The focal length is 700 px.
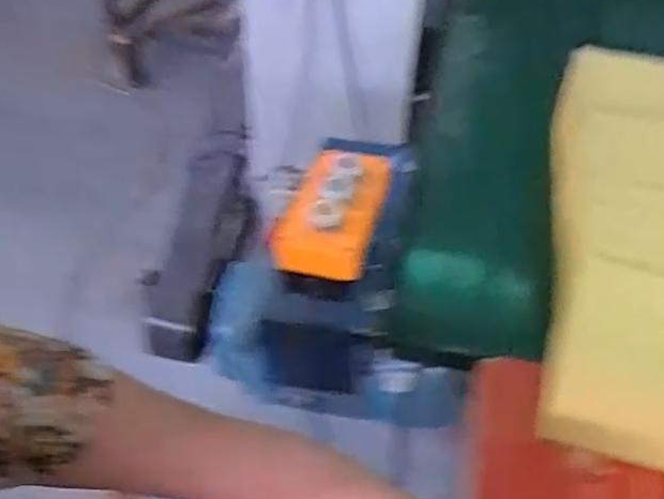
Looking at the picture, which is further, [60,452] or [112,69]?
[112,69]

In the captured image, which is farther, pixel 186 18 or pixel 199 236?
pixel 186 18

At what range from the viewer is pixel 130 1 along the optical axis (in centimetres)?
222.6

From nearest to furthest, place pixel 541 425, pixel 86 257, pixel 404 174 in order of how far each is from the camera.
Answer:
pixel 541 425 → pixel 404 174 → pixel 86 257

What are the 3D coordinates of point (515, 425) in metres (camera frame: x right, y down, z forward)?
(0.160, 0.154, 0.601)

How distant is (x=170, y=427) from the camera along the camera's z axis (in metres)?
0.443

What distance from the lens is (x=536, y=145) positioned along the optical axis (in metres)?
1.161

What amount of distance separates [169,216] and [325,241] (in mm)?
1428

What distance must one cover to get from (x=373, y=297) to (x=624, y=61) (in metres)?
0.401

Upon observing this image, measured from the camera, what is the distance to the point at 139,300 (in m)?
1.674

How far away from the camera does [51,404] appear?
0.416m

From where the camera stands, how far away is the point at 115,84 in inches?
88.42

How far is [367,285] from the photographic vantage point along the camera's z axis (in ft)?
2.228

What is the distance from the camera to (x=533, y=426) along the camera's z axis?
59.1 centimetres

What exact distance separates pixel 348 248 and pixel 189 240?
1366 millimetres

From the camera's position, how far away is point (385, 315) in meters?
0.650

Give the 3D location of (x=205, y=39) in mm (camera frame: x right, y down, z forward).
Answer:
(-392, -652, 2254)

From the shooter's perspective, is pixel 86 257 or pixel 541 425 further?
pixel 86 257

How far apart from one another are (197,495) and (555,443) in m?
0.307

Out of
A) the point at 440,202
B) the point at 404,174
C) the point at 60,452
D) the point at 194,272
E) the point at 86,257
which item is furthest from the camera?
the point at 86,257

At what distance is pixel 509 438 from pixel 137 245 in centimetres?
164.1

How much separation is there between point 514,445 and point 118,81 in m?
1.970

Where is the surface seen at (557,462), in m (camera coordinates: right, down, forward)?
(0.190, 0.179, 0.576)
